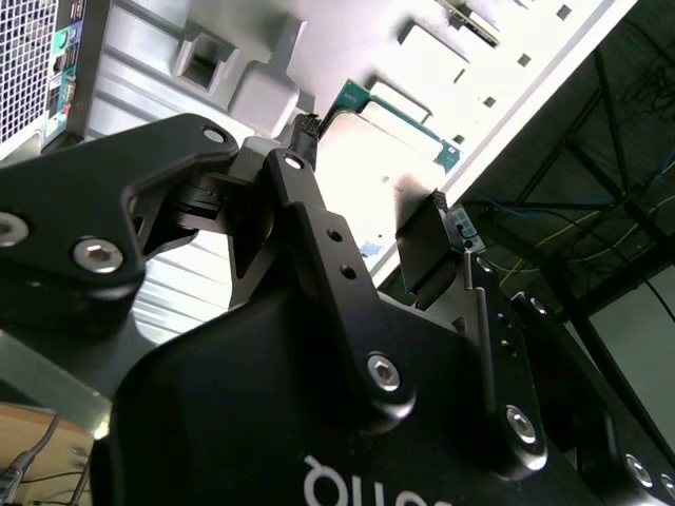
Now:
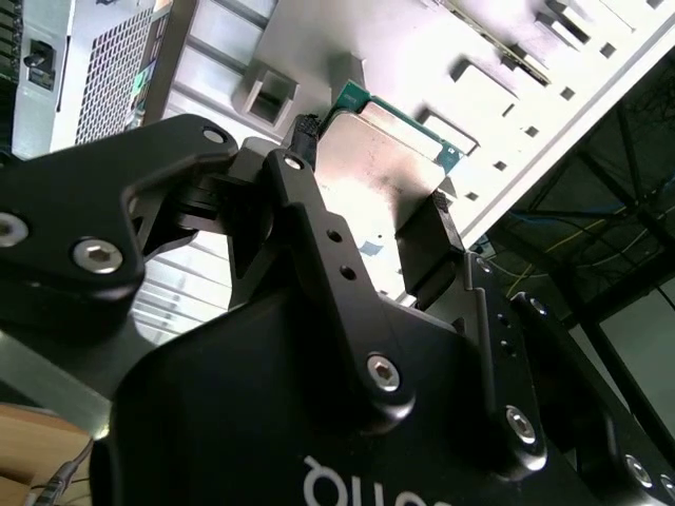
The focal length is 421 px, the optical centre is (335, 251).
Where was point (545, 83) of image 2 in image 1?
[494, 44]
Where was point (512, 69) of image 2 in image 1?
[458, 29]
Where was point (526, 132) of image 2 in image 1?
[484, 102]
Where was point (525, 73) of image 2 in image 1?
[472, 33]
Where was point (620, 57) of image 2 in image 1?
[576, 19]
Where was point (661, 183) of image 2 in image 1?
[652, 176]
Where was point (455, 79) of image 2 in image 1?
[400, 41]
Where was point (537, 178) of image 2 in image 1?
[497, 153]
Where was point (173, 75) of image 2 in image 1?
[103, 38]
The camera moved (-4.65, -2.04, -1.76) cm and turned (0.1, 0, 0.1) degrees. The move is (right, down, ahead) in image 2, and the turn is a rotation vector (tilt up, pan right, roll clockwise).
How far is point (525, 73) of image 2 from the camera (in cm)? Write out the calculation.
In image 1: (472, 33)
Lens distortion: small
Corrected for the turn = (472, 33) rotated by (-0.1, 0, -0.1) degrees = (471, 34)
Shift in x = 471 − 525 = -54 px
Pixels from centre = 471 − 335 = 136 px
Depth = (focal length × move right − pixels from centre × move ahead) / shift = (421 × (-4.65) − 136 × (-1.76)) / (-54) = (-1957.65 − (-239.36)) / (-54) = -1718.29 / (-54) = 31.8 cm
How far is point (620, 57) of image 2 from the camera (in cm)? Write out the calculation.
In image 1: (576, 19)
Lens distortion: small
Corrected for the turn = (576, 19) rotated by (-0.1, 0, -0.1) degrees = (575, 20)
Shift in x = 575 − 620 = -45 px
Pixels from centre = 575 − 335 = 240 px
Depth = (focal length × move right − pixels from centre × move ahead) / shift = (421 × (-4.65) − 240 × (-1.76)) / (-45) = (-1957.65 − (-422.4)) / (-45) = -1535.25 / (-45) = 34.1 cm
